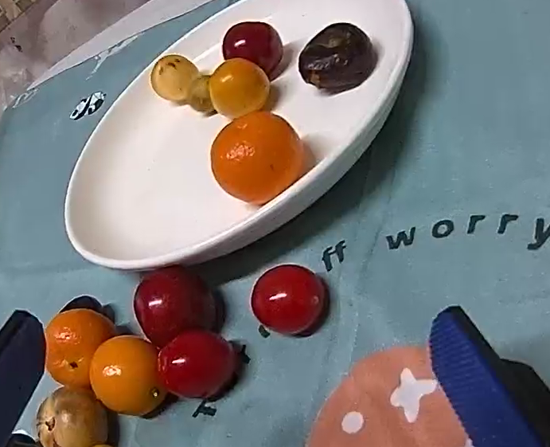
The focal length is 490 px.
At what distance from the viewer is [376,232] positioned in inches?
8.25

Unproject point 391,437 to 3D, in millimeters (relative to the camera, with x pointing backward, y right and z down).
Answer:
(-151, 40, 73)

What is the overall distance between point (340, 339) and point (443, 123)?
0.111 metres

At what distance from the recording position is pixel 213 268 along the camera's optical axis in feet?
0.823

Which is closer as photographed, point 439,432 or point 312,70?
point 439,432

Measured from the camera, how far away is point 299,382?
0.187m

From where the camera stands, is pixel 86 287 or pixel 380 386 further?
pixel 86 287

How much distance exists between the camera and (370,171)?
0.232m

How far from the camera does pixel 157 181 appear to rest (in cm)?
33.0

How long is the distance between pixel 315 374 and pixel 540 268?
3.62 inches

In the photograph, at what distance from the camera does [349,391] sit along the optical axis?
0.171 meters

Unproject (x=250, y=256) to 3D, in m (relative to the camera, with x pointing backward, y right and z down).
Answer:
(-0.241, -0.012, 0.016)

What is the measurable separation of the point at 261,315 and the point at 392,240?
0.205ft

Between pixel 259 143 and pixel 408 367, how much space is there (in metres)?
0.122

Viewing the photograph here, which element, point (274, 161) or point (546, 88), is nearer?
point (546, 88)

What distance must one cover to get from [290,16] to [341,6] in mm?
52

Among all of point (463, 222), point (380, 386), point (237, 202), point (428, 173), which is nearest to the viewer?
point (380, 386)

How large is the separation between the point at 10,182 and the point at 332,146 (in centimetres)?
42.7

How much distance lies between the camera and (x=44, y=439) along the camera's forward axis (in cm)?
20.8

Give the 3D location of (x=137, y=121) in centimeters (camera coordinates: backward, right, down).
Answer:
(-38.0, -11.2, -8.2)

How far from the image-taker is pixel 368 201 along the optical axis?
222mm

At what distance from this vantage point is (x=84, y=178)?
1.118 ft

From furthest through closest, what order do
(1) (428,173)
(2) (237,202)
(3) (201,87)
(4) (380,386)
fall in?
(3) (201,87)
(2) (237,202)
(1) (428,173)
(4) (380,386)
